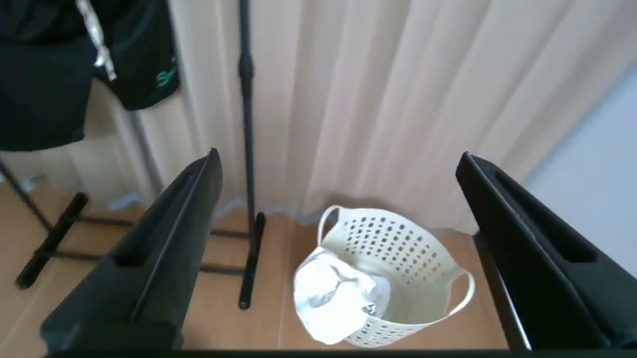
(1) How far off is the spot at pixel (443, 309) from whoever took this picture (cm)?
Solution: The spot at pixel (443, 309) is at a depth of 91.0 centimetres.
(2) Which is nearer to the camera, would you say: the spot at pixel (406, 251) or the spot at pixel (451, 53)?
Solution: Weighing the spot at pixel (406, 251) against the spot at pixel (451, 53) for camera distance, the nearer is the spot at pixel (451, 53).
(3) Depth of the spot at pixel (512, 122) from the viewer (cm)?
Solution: The camera depth at the spot at pixel (512, 122) is 99.1 centimetres.
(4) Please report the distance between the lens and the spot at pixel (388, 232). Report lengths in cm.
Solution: From the lens, the spot at pixel (388, 232) is about 112.0 centimetres away.
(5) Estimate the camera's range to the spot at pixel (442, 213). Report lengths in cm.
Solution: In camera coordinates, the spot at pixel (442, 213) has a depth of 134.2 centimetres.
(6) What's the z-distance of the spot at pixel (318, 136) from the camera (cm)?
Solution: The estimated depth of the spot at pixel (318, 136) from the camera is 108.4 centimetres.
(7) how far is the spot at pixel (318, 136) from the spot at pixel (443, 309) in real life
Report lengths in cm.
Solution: The 3D distance between the spot at pixel (443, 309) and the spot at pixel (318, 136) comes to 65.3 centimetres.
